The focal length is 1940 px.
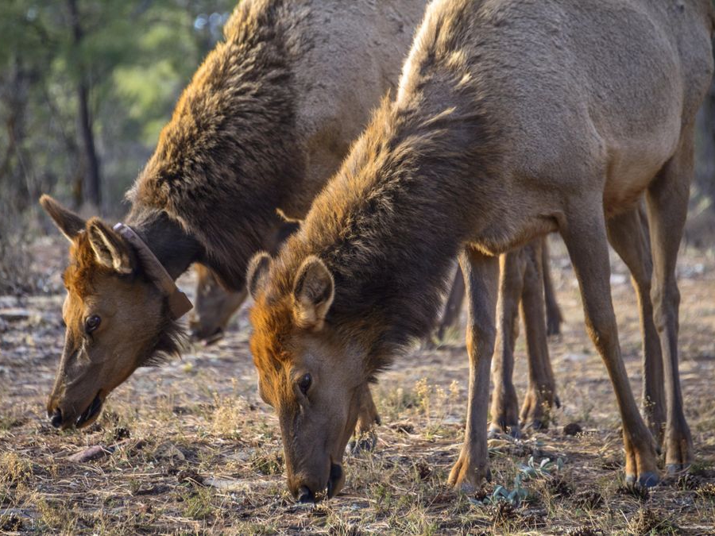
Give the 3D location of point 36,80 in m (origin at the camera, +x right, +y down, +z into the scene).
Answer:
(-6.71, -3.93, 40.62)

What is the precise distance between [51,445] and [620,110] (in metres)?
3.95

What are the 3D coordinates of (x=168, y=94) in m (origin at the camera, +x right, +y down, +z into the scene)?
(-5.56, -5.12, 57.17)

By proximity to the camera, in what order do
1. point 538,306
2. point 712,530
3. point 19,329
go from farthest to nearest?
point 19,329, point 538,306, point 712,530

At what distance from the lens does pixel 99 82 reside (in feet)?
130

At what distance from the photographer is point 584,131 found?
10590mm

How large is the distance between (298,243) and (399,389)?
4170 millimetres

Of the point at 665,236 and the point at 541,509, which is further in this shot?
the point at 665,236

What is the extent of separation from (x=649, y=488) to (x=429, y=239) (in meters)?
1.95

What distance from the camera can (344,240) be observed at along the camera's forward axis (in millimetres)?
9563

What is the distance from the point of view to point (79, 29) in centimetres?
3945

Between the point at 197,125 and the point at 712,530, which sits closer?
the point at 712,530

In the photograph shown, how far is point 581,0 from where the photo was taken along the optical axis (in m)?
11.6

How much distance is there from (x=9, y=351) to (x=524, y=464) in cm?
635

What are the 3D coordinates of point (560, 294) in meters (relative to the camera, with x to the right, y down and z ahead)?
(2.40, 0.32, 23.05)

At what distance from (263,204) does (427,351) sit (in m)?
5.29

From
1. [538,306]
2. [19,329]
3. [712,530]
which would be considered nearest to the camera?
[712,530]

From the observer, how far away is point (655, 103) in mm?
11912

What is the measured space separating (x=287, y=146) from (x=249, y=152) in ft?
0.86

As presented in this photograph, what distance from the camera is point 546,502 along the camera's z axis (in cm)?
971

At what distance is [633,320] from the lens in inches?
797

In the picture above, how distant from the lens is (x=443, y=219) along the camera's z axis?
9859mm

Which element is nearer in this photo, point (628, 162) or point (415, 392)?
point (628, 162)
